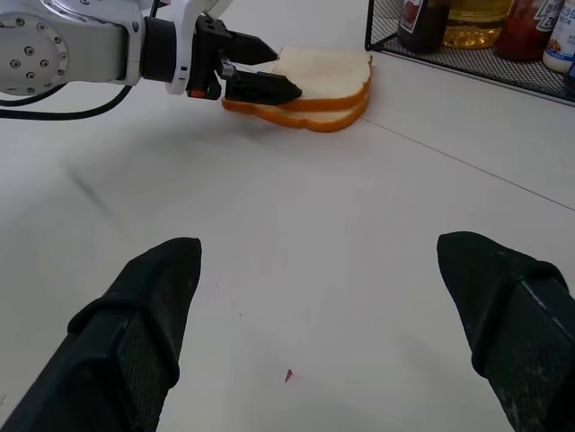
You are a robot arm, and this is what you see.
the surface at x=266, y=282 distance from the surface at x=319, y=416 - 85 mm
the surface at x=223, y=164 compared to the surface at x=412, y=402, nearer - The surface at x=412, y=402
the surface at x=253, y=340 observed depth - 204 mm
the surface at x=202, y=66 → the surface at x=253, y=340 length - 233 mm
